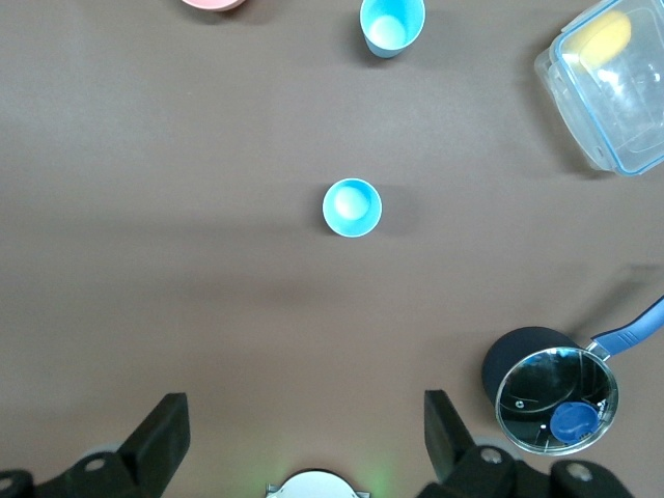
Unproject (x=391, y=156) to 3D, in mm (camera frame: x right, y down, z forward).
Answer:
(85, -140, 596)

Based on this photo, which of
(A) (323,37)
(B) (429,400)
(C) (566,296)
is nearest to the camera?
(B) (429,400)

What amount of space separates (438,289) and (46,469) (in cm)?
77.9

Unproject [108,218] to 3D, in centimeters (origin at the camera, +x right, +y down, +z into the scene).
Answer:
(-35.8, -5.1, 63.2)

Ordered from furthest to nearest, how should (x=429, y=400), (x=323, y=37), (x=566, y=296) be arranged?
(x=566, y=296) > (x=323, y=37) > (x=429, y=400)

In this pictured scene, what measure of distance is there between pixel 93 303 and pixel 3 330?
17.5 centimetres

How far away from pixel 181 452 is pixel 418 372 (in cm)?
57.0

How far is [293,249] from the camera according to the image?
63.2cm

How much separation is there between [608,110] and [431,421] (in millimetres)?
534

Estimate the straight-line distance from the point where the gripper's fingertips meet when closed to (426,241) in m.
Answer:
0.49

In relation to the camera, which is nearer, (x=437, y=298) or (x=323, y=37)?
(x=323, y=37)

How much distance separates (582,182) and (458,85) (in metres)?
0.23

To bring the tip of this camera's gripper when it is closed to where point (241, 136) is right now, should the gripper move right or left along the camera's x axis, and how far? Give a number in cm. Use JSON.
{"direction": "left", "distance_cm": 12.9}

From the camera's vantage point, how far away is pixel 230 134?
59.8cm

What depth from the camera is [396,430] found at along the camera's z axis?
0.69m

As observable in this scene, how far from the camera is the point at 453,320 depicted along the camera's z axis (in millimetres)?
642

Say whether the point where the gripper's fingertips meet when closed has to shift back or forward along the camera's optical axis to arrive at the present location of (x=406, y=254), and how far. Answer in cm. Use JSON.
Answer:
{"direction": "forward", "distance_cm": 46.2}

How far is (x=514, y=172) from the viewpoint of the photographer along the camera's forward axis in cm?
59.0

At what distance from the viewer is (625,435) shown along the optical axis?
2.183ft

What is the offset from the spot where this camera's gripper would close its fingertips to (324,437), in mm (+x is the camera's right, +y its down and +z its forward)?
(-7, 266, 534)

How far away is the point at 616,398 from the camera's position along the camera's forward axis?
1.854 ft

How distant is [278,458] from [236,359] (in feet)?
0.66

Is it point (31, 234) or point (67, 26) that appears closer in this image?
point (67, 26)

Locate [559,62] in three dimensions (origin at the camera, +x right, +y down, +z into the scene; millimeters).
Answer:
(275, -230, 486)

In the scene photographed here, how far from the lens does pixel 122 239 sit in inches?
25.10

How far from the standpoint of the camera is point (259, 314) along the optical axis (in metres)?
0.66
